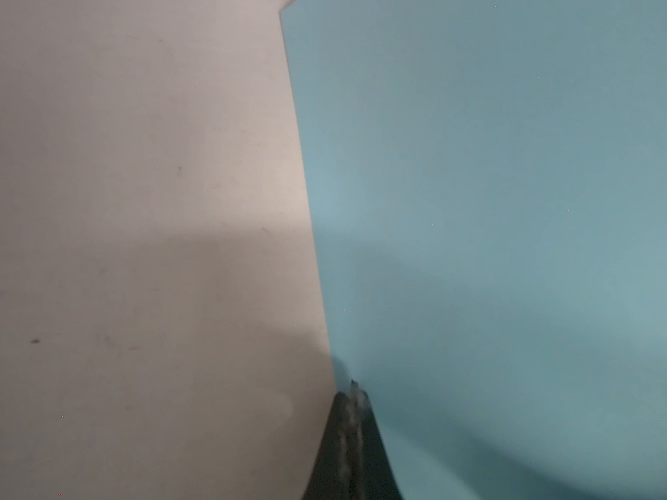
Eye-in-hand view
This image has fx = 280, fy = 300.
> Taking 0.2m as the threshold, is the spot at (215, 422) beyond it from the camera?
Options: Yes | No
No
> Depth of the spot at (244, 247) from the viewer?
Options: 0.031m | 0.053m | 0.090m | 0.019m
0.090m
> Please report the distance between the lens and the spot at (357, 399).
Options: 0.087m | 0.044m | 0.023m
0.087m
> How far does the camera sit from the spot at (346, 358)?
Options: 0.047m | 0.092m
0.092m
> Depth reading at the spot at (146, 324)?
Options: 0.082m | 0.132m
0.082m
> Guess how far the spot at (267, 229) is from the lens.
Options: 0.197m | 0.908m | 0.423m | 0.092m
0.092m
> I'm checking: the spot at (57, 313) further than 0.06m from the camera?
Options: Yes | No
Yes
